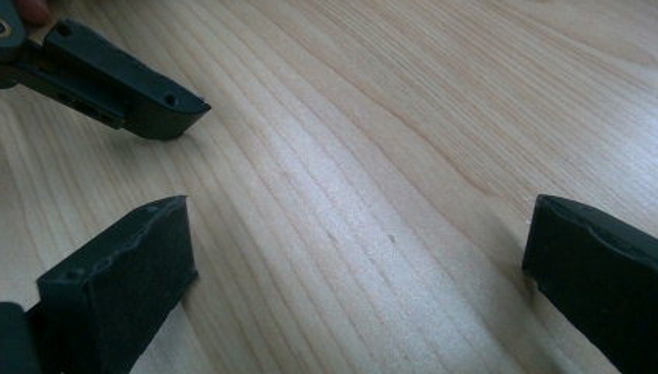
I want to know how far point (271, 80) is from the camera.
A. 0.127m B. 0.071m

A. 0.127m

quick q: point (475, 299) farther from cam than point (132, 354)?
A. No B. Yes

B. Yes

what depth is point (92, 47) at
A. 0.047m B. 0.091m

B. 0.091m

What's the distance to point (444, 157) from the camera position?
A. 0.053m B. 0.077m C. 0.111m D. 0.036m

C. 0.111m

